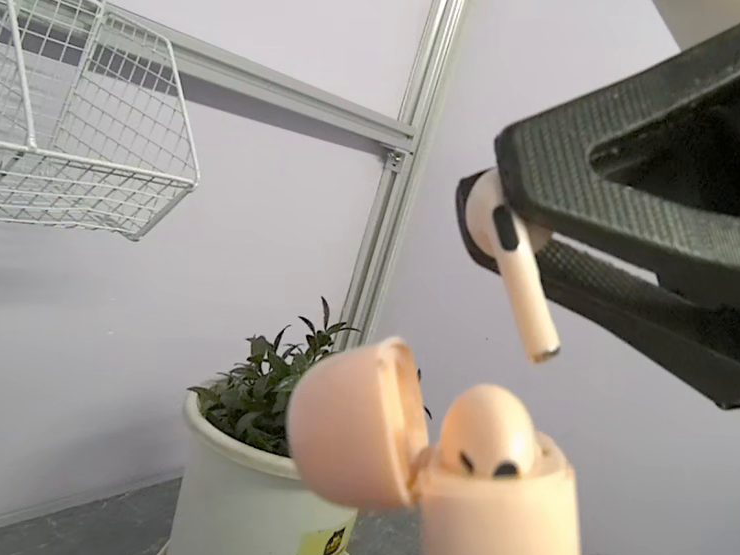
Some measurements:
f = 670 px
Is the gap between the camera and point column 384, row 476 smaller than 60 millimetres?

no

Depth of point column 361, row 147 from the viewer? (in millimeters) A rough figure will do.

863 millimetres

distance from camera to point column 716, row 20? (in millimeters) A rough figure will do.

150 millimetres

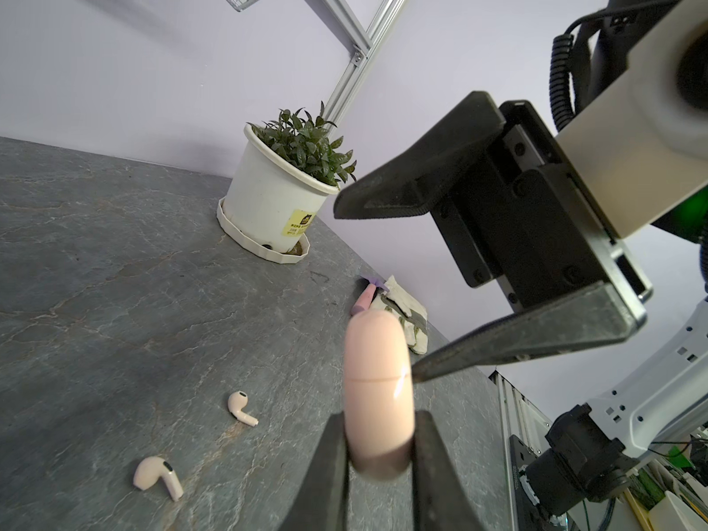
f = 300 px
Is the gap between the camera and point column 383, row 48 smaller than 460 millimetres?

no

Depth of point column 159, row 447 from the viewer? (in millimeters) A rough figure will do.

219 millimetres

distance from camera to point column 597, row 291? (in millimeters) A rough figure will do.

89 millimetres

